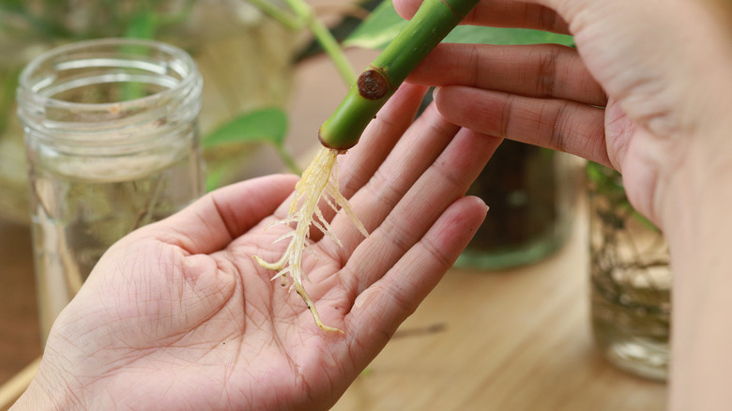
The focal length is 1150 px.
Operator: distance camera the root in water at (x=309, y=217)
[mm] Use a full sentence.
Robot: The depth of the root in water at (x=309, y=217) is 409 mm.
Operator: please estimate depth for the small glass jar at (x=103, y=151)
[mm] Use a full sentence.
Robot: Relative to the camera, the small glass jar at (x=103, y=151) sits at a depth of 461 mm.
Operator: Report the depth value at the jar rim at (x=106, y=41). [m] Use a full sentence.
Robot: The depth of the jar rim at (x=106, y=41) is 0.502 m.
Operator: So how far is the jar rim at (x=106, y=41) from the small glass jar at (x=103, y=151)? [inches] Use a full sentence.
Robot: The distance of the jar rim at (x=106, y=41) from the small glass jar at (x=103, y=151) is about 2.5 in.
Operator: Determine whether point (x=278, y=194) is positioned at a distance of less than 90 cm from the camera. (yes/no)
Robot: yes
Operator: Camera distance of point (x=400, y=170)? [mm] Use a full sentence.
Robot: The distance between the lens and point (x=400, y=170) is 422 mm.
